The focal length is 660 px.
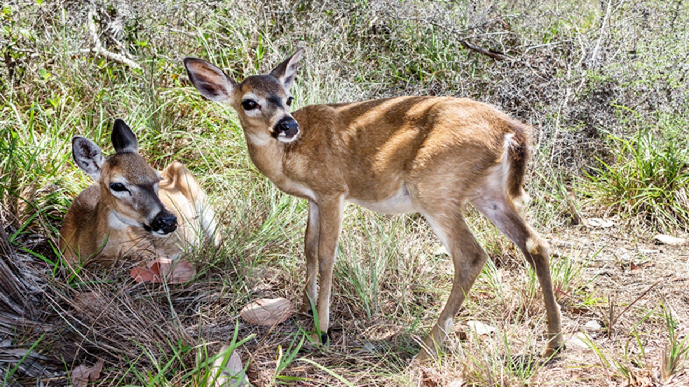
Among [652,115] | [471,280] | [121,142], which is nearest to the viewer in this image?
[471,280]

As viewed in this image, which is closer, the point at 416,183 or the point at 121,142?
the point at 416,183

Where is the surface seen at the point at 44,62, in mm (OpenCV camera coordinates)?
(-2815, -1232, 6176)

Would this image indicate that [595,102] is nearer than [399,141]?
No

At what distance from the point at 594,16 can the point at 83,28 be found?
5.61 metres

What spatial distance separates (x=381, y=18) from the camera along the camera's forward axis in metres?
7.20

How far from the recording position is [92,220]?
184 inches

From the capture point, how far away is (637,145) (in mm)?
5828

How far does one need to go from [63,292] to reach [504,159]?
271 centimetres

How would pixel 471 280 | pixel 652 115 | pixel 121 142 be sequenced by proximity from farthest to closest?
pixel 652 115 > pixel 121 142 > pixel 471 280

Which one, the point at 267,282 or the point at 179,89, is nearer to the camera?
the point at 267,282

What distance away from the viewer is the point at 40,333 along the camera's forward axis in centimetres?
354

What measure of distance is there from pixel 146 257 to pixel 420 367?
2119 millimetres

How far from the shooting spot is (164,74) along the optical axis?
6.63 meters

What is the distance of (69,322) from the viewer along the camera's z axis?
3660 millimetres

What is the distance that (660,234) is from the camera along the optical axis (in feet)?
17.3

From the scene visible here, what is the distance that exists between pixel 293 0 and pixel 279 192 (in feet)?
9.60

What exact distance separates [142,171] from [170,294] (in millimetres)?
971

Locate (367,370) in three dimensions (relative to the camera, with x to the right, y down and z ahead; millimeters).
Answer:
(123, 930, 3447)

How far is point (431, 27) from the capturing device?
6852mm

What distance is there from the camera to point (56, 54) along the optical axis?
6.24 meters

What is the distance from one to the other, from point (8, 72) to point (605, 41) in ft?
19.5

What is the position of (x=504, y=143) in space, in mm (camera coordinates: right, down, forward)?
(920, -286, 3775)
